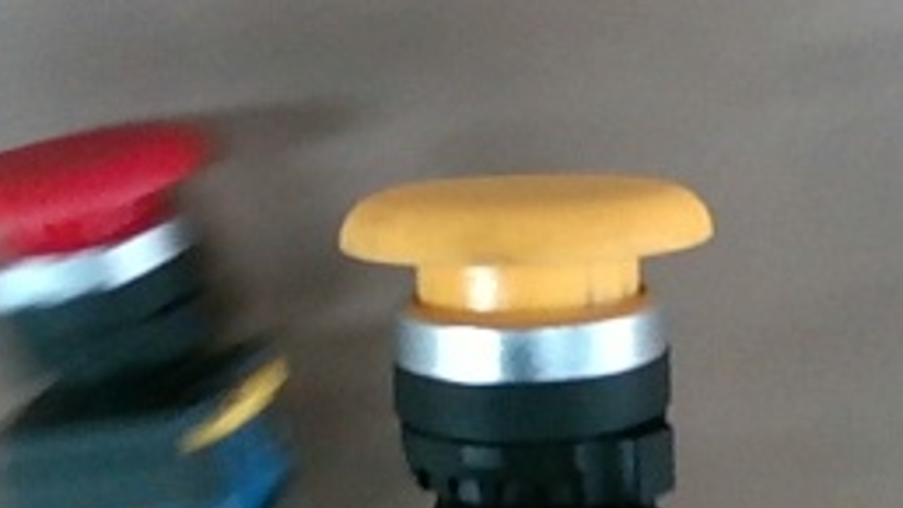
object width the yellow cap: 0.6 inches
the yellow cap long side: 1.5 inches
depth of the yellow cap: 5.3 inches
